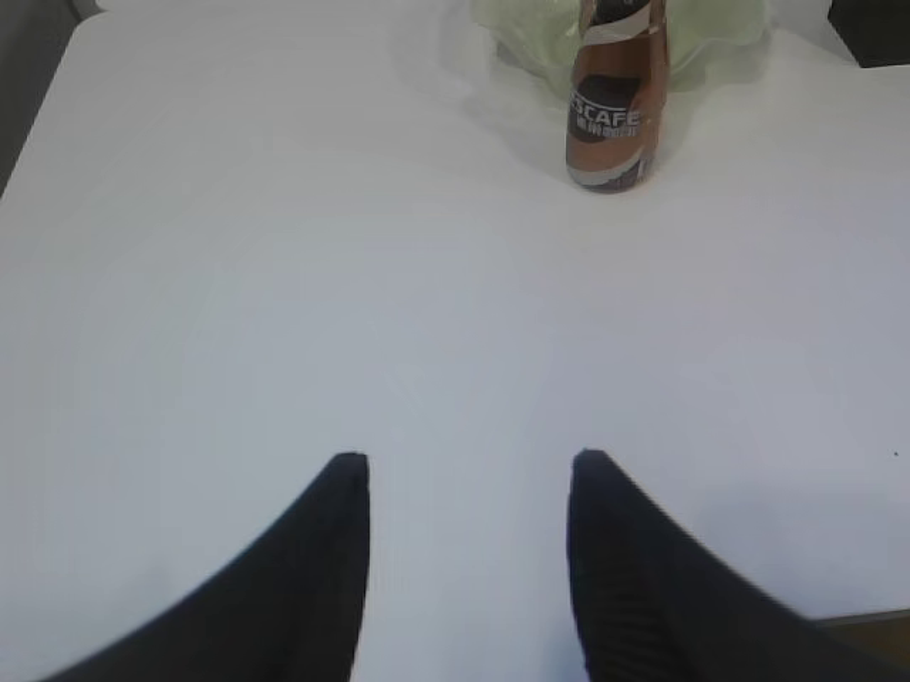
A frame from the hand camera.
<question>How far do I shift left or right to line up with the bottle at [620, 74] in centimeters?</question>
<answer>right 8.9 centimeters</answer>
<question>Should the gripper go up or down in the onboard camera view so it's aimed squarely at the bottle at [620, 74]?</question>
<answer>up</answer>
